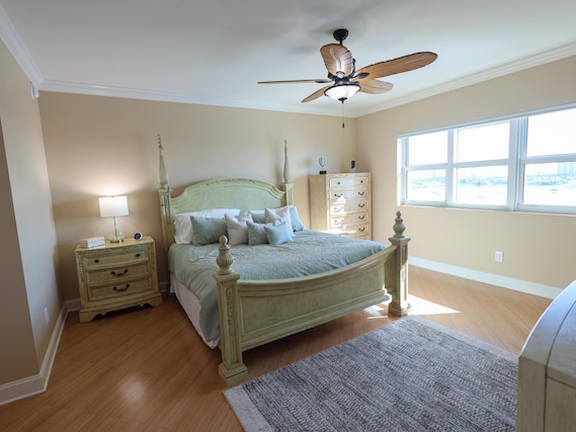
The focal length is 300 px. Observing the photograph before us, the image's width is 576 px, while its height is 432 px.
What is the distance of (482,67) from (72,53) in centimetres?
400

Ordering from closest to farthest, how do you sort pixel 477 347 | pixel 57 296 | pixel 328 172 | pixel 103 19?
1. pixel 103 19
2. pixel 477 347
3. pixel 57 296
4. pixel 328 172

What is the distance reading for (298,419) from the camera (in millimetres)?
1723

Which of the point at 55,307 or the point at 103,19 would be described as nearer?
the point at 103,19

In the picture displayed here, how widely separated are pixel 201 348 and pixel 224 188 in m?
2.13

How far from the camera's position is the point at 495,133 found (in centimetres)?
371

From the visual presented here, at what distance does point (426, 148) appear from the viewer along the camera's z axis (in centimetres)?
447

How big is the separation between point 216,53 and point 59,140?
1.97 metres

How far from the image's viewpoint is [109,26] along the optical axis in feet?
6.81

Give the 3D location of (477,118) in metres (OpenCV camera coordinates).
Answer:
(2.23, -1.15, 3.67)

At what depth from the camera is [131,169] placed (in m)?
3.51

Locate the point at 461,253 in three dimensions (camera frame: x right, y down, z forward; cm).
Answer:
(225, 49, 405)

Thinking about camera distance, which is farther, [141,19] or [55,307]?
[55,307]

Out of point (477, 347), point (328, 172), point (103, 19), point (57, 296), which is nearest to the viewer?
point (103, 19)

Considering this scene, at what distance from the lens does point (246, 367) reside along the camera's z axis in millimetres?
2136

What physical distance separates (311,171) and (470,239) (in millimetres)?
2389

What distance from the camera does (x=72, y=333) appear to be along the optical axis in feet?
8.98

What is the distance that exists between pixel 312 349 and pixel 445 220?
110 inches

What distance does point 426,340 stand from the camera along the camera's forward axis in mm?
2516

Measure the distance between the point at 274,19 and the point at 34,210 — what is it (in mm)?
2374

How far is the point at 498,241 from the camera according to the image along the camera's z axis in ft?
12.0

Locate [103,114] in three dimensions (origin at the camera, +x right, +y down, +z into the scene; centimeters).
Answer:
(-207, -114, 331)

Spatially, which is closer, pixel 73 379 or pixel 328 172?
pixel 73 379
